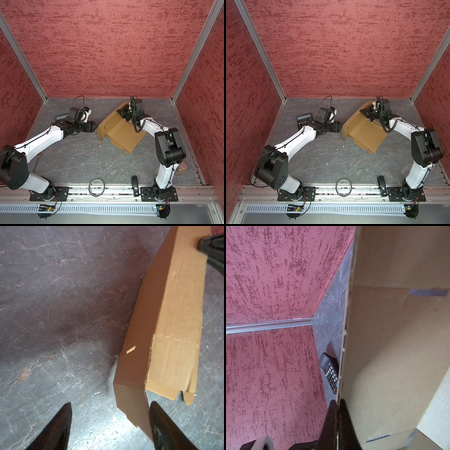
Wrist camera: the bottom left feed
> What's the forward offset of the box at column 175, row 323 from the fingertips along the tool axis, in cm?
Around 5.2 centimetres
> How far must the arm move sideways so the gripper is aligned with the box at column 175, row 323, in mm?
Right by 63 millimetres
